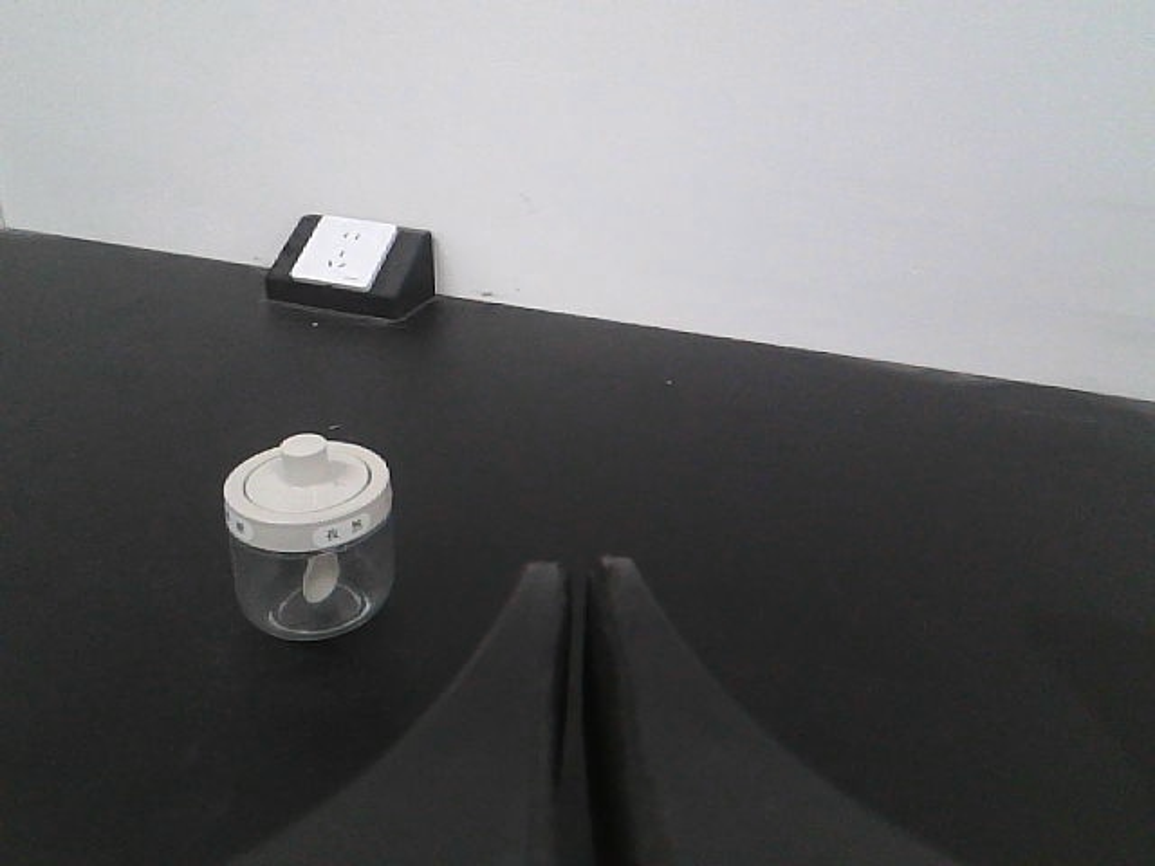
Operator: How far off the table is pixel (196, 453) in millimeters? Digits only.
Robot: 0
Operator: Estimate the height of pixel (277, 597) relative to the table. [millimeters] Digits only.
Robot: 35
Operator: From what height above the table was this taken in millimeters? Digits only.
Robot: 319
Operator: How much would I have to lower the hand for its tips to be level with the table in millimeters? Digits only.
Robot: 239
